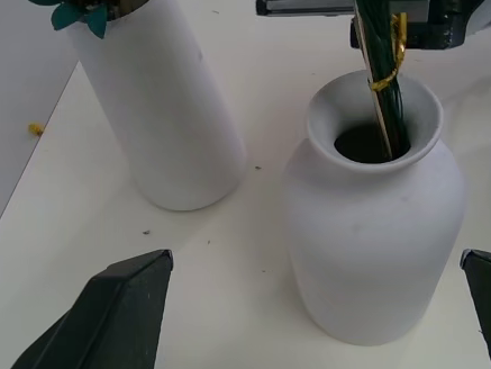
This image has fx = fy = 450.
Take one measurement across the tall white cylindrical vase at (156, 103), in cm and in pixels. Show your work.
Real size ≈ 6.3 cm
Endpoints: (112, 124), (213, 78)
Size in pixels = √((213 − 112)² + (124 − 78)²) = 111 px
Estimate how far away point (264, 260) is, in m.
0.284
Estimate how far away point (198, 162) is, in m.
0.275
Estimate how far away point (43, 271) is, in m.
0.307
